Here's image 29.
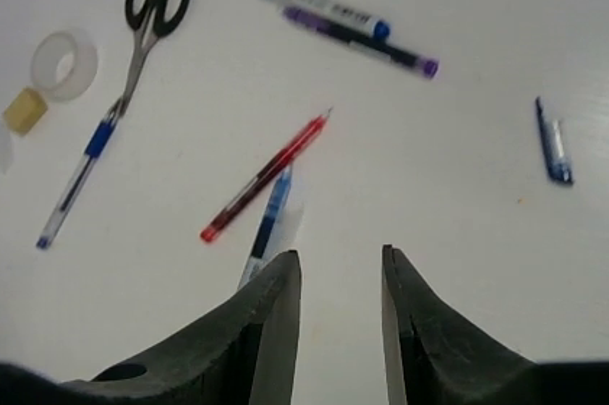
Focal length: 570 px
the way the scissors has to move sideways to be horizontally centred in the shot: right.
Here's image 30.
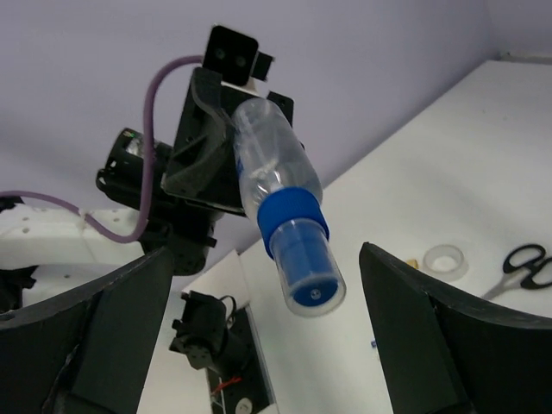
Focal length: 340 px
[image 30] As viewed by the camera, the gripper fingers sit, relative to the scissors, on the left.
